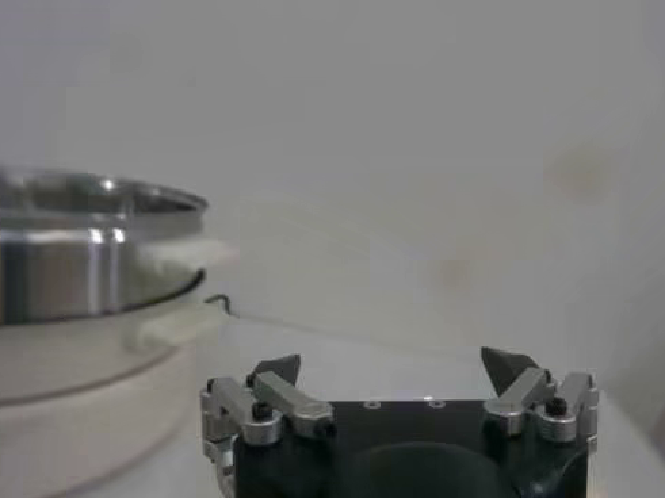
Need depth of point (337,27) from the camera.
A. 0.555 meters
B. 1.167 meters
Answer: A
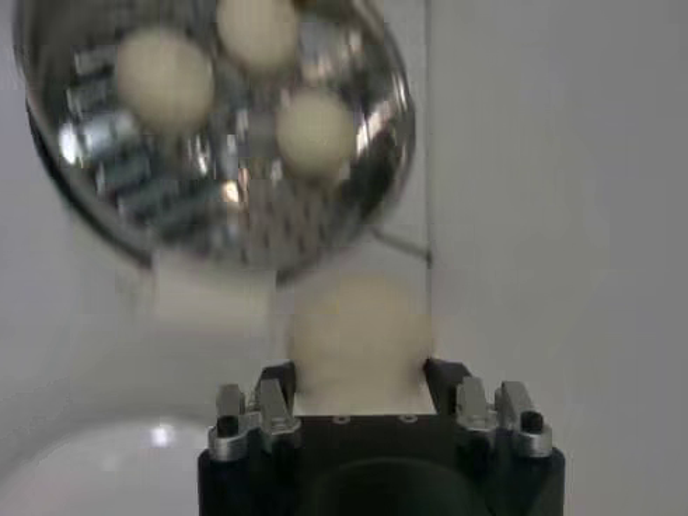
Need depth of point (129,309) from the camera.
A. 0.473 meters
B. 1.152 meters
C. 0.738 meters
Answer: A
